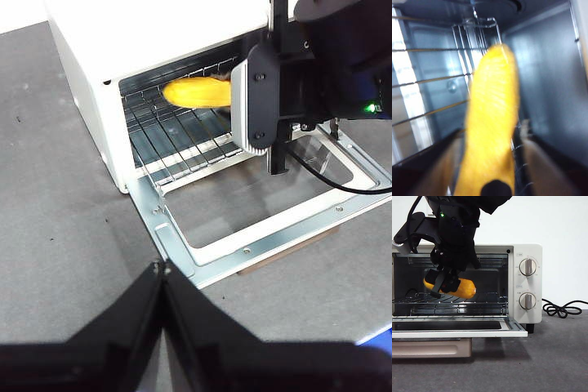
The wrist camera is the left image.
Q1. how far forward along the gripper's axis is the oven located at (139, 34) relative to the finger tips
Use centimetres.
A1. 28.8

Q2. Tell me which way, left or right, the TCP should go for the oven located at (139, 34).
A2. left

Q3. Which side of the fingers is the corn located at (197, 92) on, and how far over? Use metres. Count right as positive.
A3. +0.037

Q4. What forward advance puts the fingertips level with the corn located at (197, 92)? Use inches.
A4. 12.5

